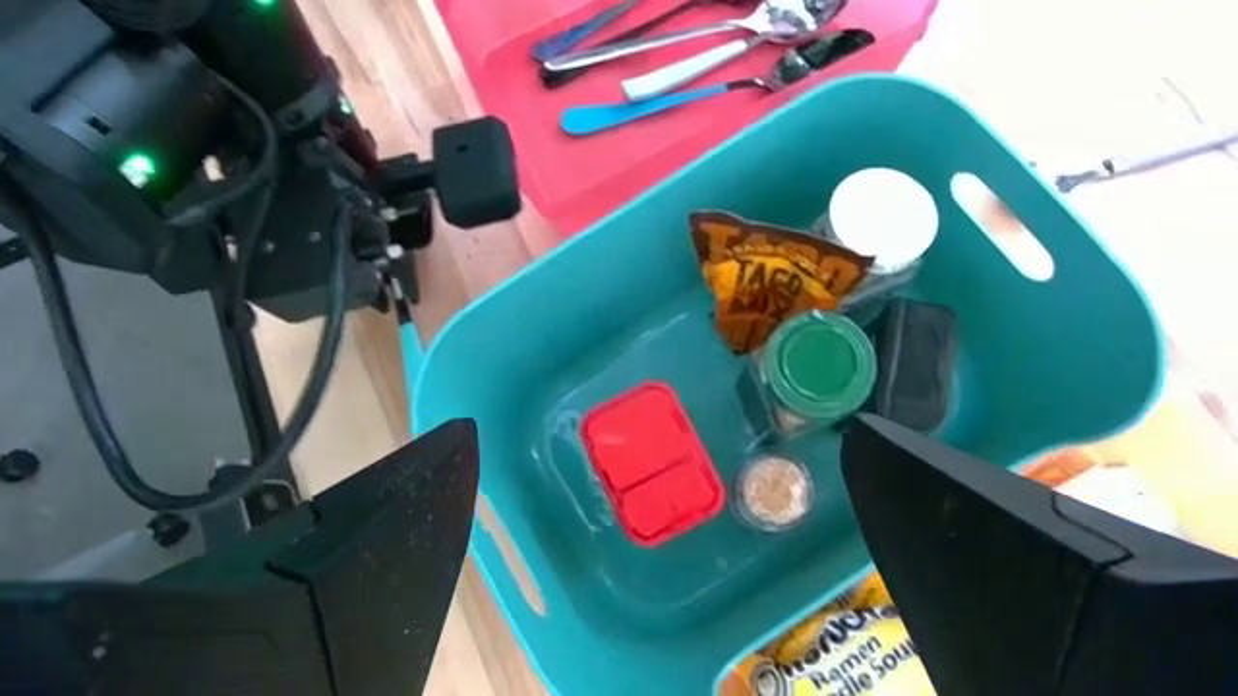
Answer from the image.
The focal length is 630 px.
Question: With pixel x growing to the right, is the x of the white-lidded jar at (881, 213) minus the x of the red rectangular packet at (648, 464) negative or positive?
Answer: Positive.

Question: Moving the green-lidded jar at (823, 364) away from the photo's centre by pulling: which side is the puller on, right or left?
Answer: Right.

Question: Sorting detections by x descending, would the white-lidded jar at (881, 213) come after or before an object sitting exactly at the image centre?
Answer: Before.

